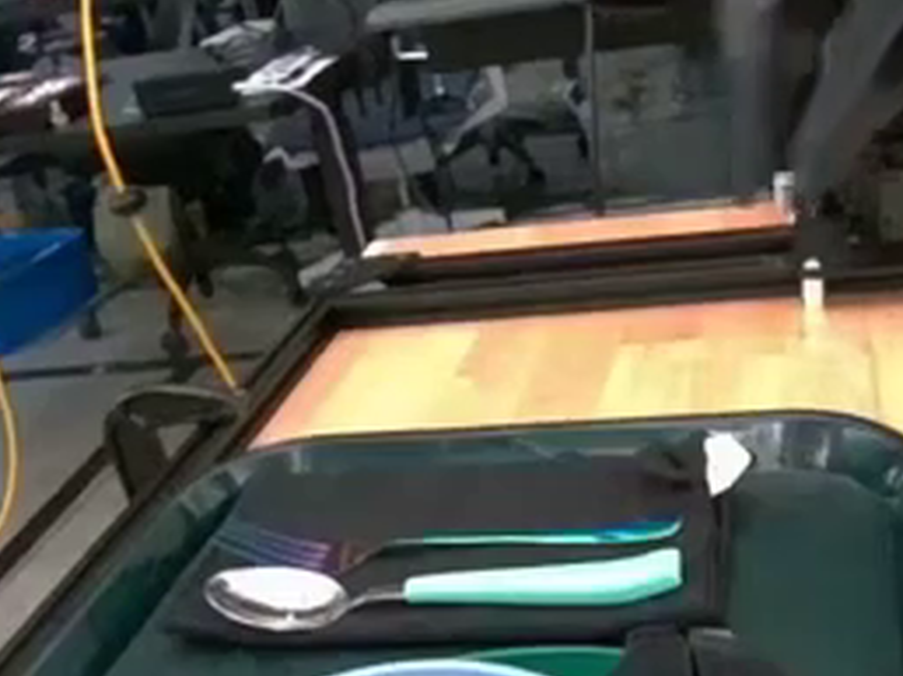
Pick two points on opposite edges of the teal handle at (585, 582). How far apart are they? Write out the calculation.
Actual size: about 11.1 cm
Endpoints: (415, 602), (679, 572)
Size in pixels = sqrt((679 - 415)^2 + (602 - 572)^2) = 266 px
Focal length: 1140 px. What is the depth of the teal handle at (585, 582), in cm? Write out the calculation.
Distance from the camera = focal length * actual size / size in pixels = 1140 * 11.1 / 266 = 47.6 cm
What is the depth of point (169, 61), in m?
2.197
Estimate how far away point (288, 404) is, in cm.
67.6
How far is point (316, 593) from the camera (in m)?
0.480
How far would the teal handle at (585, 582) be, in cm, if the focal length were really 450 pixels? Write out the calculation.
Distance from the camera = focal length * actual size / size in pixels = 450 * 11.1 / 266 = 18.8 cm
